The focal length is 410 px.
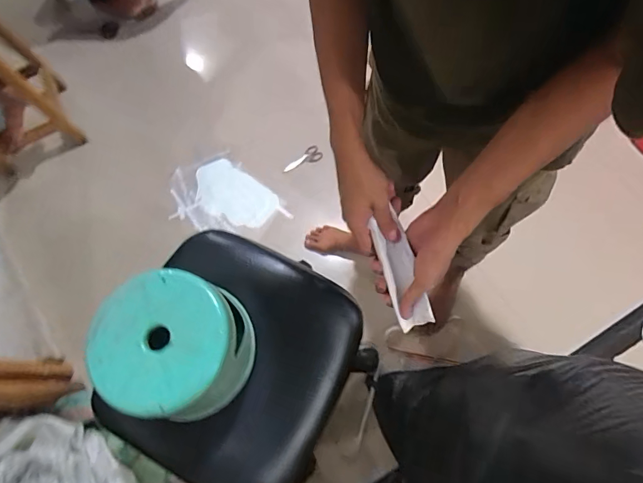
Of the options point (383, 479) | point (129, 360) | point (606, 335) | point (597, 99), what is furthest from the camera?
point (606, 335)

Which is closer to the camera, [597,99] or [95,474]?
[597,99]

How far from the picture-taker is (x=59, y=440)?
3.627 ft

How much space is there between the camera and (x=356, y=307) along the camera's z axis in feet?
2.922

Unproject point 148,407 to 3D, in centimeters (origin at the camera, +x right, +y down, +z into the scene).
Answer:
(-26.4, 25.2, 63.2)

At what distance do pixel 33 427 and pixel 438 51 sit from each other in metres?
1.293

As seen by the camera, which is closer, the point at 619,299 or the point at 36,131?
the point at 619,299

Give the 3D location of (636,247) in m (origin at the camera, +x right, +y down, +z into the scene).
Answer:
(1.066, 0.022, 1.405)

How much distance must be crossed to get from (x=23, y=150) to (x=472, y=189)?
1.671 meters

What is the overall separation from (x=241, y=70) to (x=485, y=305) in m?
1.302

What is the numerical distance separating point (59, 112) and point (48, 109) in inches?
3.48

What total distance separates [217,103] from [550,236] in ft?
4.512

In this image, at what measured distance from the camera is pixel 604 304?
1.337m

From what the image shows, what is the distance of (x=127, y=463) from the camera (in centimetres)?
107.8

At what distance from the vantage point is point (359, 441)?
1197 millimetres

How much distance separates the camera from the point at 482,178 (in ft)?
1.520

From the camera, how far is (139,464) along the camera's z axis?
1.089m

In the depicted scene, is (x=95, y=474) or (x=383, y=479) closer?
(x=95, y=474)

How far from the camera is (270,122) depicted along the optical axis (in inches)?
61.58

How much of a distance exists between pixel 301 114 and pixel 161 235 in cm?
92.2

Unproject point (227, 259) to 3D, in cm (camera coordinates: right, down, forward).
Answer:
(-21.1, 3.9, 92.7)

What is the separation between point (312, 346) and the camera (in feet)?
2.884

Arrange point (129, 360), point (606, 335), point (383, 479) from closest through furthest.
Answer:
point (129, 360), point (383, 479), point (606, 335)
